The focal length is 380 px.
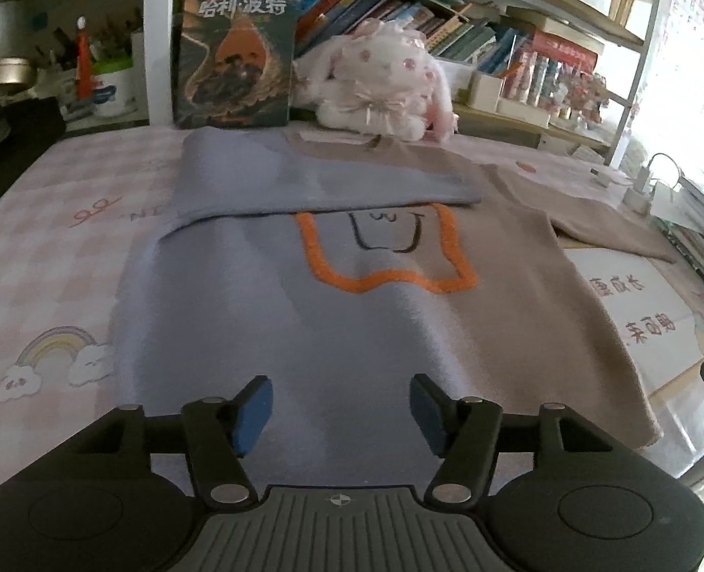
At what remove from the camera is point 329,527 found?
0.168 ft

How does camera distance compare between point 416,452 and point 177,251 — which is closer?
point 416,452

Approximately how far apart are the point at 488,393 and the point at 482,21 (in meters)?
0.667

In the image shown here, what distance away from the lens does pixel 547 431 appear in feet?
0.255

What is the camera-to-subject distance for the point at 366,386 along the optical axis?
198mm

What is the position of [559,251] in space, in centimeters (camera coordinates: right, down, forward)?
(20.6, -3.5, 33.6)

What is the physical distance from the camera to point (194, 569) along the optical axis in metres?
0.039

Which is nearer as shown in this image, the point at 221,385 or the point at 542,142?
the point at 221,385

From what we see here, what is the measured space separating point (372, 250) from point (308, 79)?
328 mm

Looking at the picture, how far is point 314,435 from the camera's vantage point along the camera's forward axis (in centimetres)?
17.2

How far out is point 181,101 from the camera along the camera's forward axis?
17.58 inches

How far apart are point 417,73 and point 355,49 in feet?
0.295

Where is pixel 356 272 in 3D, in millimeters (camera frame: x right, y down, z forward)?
(3, -9, 267)

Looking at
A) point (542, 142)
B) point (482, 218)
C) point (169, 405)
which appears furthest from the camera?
point (542, 142)

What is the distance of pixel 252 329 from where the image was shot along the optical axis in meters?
0.215

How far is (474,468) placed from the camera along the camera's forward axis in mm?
67

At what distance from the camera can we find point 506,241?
333mm

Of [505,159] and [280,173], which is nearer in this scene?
[280,173]

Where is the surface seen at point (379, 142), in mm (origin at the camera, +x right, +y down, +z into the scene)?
(35, -182, 457)

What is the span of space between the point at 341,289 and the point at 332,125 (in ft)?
1.083

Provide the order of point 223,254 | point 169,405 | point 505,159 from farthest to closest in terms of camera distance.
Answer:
point 505,159 → point 223,254 → point 169,405

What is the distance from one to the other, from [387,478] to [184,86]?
1.717 feet

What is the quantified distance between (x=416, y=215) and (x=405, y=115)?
0.790 ft
